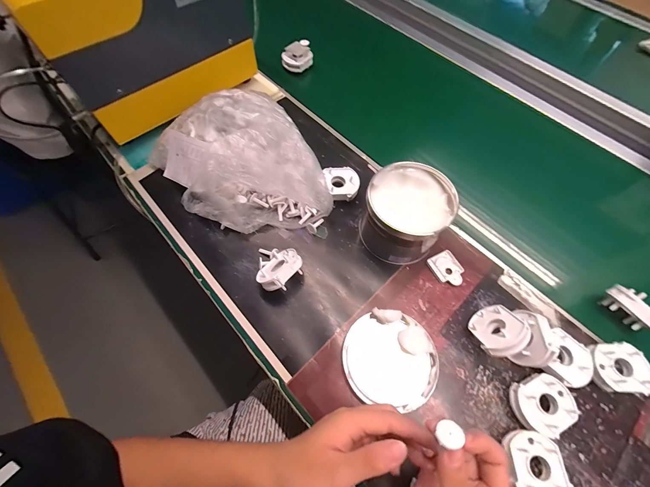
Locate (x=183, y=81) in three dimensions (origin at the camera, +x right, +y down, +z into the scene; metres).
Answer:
(-0.269, -0.308, 0.536)

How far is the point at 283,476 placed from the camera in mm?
246

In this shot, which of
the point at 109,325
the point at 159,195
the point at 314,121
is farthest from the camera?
the point at 109,325

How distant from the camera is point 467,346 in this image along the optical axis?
40.9 cm

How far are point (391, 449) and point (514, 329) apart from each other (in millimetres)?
237

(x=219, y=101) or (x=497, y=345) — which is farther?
(x=219, y=101)

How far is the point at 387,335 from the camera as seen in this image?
1.362 feet

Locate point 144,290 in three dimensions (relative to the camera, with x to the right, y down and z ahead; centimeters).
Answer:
(-100.4, 26.2, 157.1)

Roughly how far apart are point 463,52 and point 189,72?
740 millimetres

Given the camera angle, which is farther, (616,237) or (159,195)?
(616,237)

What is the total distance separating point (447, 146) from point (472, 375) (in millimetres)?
694

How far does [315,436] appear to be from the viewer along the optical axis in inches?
10.23

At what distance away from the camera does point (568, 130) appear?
0.724 m

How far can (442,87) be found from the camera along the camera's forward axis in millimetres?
773

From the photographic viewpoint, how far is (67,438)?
12.15 inches

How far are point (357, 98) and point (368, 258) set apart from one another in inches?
19.16

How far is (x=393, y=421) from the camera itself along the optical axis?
262mm

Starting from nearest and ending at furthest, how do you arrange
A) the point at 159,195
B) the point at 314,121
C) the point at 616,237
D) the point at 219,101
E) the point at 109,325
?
1. the point at 219,101
2. the point at 159,195
3. the point at 314,121
4. the point at 616,237
5. the point at 109,325

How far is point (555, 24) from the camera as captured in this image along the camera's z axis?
1.050 m

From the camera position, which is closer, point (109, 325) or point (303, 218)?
point (303, 218)

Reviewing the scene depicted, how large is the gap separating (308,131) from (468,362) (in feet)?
1.669

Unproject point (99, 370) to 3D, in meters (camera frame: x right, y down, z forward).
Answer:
(-1.366, 0.772, 1.709)

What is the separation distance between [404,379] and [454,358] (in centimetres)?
7.9
